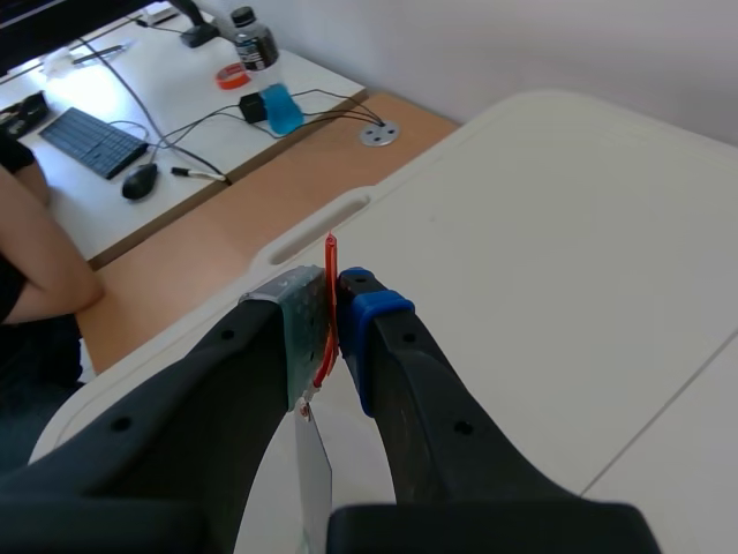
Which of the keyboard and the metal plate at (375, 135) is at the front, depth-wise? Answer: the metal plate
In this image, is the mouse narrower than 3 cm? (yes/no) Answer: no
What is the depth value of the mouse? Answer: 85.9 cm
